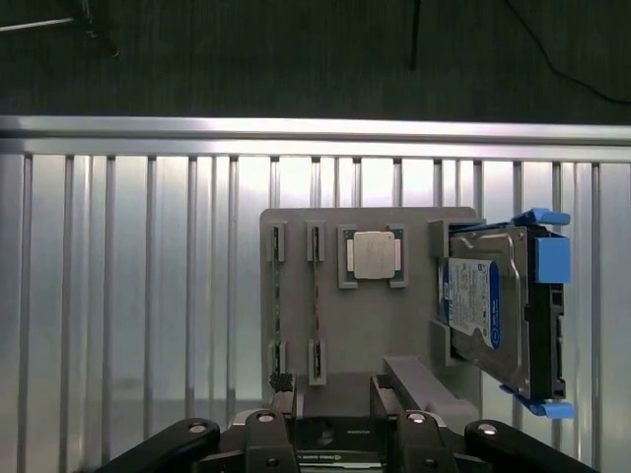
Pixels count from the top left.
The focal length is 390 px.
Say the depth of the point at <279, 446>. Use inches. Close to 3.4 inches.
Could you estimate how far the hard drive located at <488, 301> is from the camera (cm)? 26.7 centimeters.
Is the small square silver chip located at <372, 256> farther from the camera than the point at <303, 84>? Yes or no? no
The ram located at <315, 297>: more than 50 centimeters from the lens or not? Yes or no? no
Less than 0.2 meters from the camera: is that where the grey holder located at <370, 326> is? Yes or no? no
